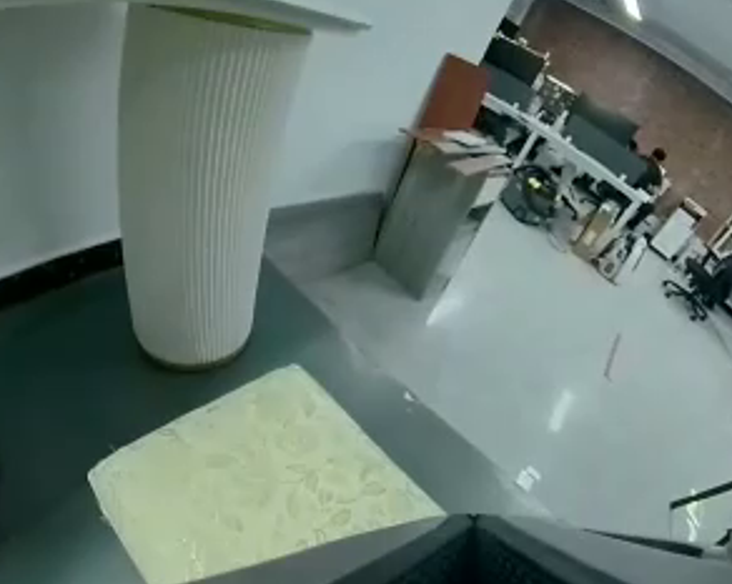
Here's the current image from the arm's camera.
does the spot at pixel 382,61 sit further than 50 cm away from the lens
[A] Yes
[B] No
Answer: A
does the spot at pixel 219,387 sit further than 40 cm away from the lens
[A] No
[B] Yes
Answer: B
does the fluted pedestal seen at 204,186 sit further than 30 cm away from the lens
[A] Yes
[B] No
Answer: A
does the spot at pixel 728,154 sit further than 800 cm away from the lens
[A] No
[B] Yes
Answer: A
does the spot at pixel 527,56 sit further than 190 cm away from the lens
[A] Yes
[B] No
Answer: A
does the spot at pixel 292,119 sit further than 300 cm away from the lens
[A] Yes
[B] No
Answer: B
